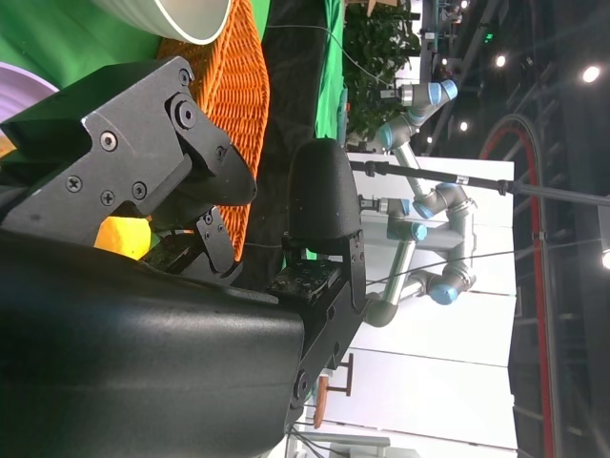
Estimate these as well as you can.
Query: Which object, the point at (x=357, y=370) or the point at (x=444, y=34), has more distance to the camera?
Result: the point at (x=444, y=34)
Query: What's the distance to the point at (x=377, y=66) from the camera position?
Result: around 12.9 ft
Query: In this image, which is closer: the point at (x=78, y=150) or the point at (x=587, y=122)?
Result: the point at (x=78, y=150)
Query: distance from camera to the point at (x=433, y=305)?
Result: around 6.6 ft
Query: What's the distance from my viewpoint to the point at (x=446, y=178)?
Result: around 3.1 ft
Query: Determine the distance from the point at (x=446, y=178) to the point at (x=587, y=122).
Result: around 11.1 ft
